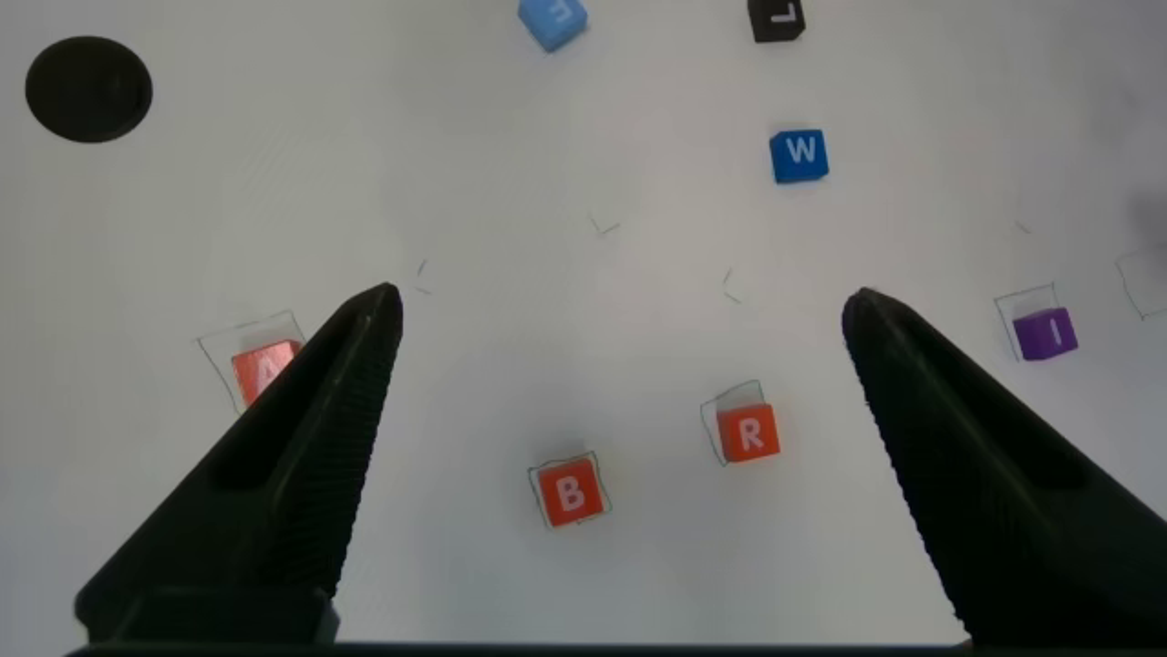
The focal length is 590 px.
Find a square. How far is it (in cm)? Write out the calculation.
Position in the image: (799, 145)
Opposite edges: (771, 159), (827, 152)
Span in pixels = √((827 − 771)² + (159 − 152)²) = 56 px
Physical span ≈ 3.5 cm
Depth = focal length × physical span / span in pixels = 590 × 3.5 / 56 = 36.9 cm
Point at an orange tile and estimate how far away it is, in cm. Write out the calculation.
Position in the image: (748, 427)
Opposite edges: (720, 439), (775, 428)
Span in pixels = √((775 − 720)² + (439 − 428)²) = 56 px
Physical span ≈ 3.3 cm
Depth = focal length × physical span / span in pixels = 590 × 3.3 / 56 = 34.8 cm
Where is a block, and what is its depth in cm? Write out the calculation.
Position in the image: (1047, 338)
Opposite edges: (1038, 313), (1053, 356)
Span in pixels = √((1053 − 1038)² + (356 − 313)²) = 46 px
Physical span ≈ 3.0 cm
Depth = focal length × physical span / span in pixels = 590 × 3.0 / 46 = 38.5 cm
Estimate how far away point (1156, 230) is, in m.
0.436
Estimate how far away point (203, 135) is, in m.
0.318
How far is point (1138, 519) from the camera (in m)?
0.070
